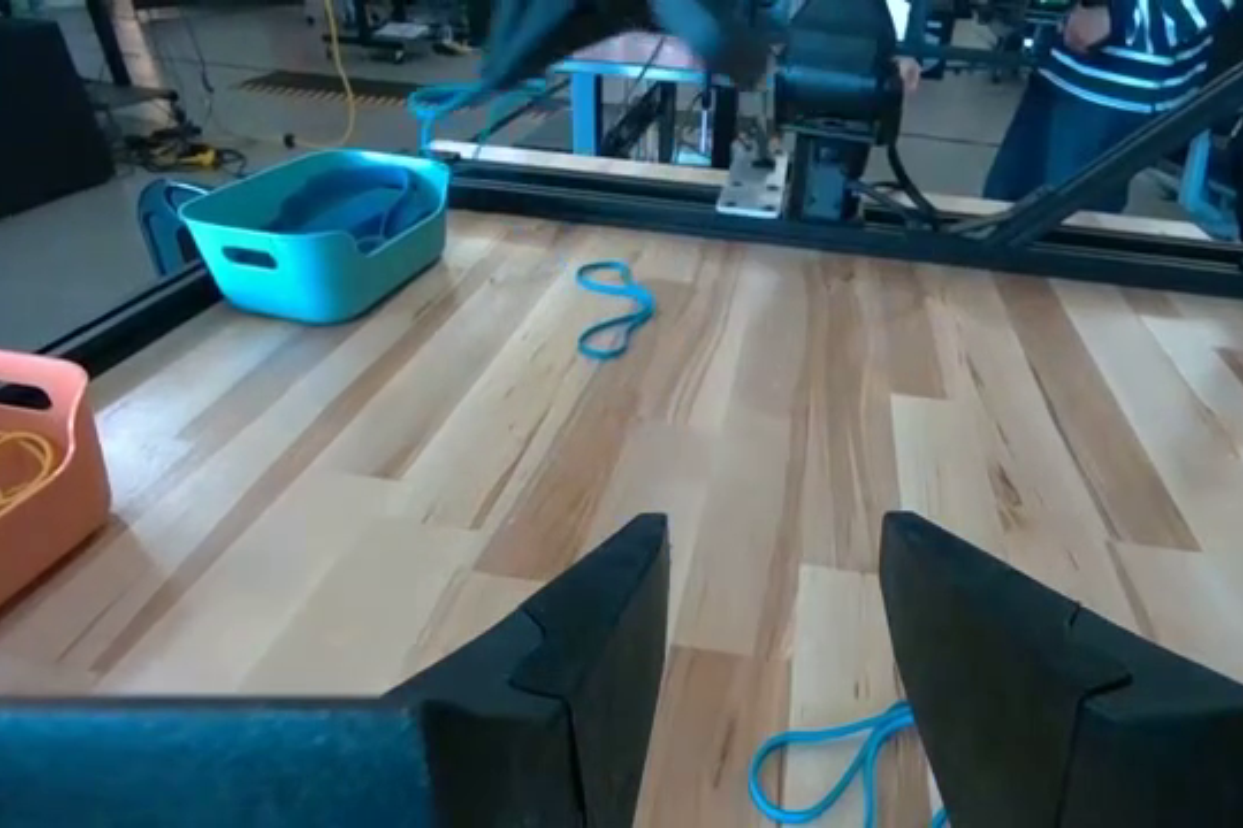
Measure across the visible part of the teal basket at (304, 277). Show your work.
Actual span ~ 15.5 cm
Edge pixels: (215, 280), (445, 192)
Span in the image = sqrt((445 - 215)**2 + (280 - 192)**2) = 246 px
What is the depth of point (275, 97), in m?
3.926
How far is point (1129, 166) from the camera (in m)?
0.523
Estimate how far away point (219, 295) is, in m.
0.448
